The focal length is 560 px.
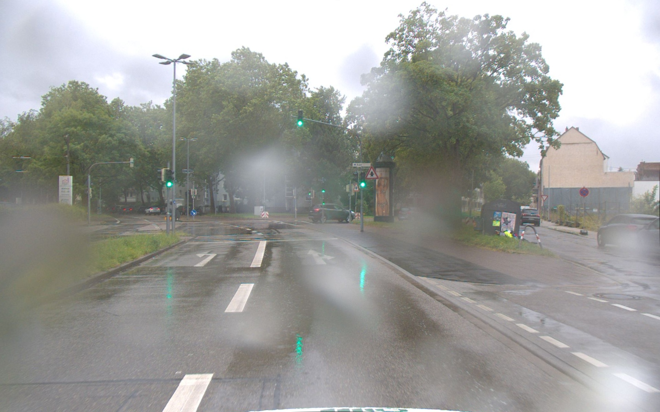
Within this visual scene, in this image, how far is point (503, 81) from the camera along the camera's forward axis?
29595 millimetres

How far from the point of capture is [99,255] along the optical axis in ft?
46.2

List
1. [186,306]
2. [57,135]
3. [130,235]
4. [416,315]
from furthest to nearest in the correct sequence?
[57,135]
[130,235]
[186,306]
[416,315]

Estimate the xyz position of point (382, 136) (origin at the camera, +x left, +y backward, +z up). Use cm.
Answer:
(-280, -3329, 379)

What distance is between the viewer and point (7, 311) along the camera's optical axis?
25.0 ft

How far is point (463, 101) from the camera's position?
2287cm

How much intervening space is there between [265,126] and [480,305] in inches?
2438

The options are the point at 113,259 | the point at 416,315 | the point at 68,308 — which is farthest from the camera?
the point at 113,259

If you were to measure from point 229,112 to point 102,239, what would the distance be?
4812 centimetres

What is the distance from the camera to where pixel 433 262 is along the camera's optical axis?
47.5 ft

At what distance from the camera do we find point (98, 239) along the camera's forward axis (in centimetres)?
1854

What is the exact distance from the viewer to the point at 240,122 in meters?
66.1

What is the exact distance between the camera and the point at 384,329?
22.3ft

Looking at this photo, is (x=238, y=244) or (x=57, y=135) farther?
(x=57, y=135)

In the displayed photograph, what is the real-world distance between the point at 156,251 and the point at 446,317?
41.5ft

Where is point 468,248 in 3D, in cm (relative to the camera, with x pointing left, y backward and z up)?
(-448, -1871, -146)

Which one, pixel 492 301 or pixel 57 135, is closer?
pixel 492 301

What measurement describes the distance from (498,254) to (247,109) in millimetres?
52330

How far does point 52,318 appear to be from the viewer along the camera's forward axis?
7619mm

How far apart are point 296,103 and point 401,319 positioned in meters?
61.7

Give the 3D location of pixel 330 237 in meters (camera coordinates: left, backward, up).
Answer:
(0.25, -26.36, -1.59)

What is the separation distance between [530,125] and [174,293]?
2424cm

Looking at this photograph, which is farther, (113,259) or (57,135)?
(57,135)
